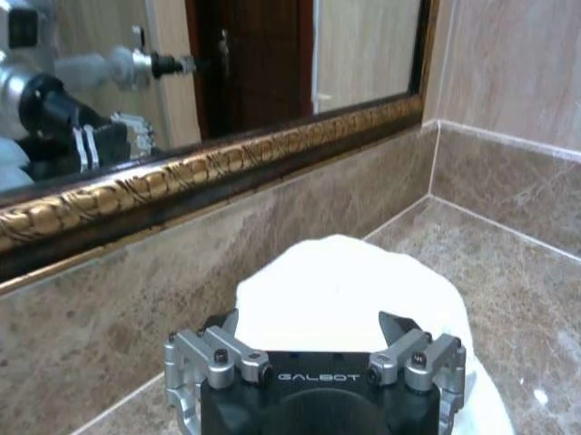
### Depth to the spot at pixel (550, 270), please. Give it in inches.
18.0 inches.

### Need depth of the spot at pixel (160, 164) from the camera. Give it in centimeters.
25.8 centimeters.

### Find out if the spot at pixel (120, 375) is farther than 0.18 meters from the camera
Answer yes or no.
Yes.

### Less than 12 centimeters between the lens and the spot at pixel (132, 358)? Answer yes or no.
No.

